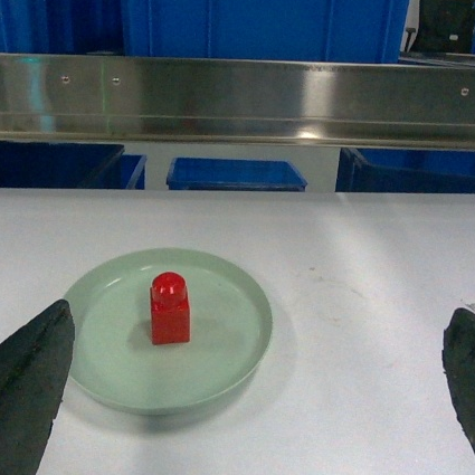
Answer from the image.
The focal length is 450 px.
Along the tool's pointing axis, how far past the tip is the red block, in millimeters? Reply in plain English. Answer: That'd be 187 mm.
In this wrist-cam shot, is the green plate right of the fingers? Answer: No.
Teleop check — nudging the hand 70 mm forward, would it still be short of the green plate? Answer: Yes.
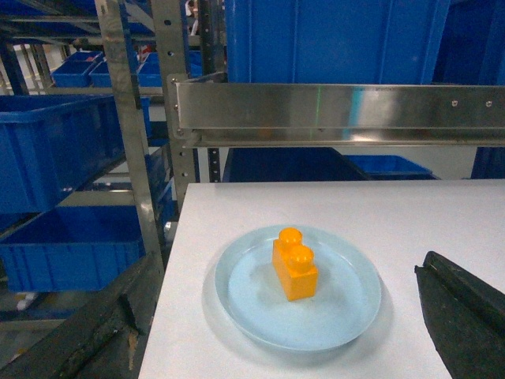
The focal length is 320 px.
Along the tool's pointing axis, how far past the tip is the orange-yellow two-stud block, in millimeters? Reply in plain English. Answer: That'd be 172 mm.
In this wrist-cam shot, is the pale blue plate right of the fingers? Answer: Yes.
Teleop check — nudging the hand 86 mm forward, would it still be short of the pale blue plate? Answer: Yes.
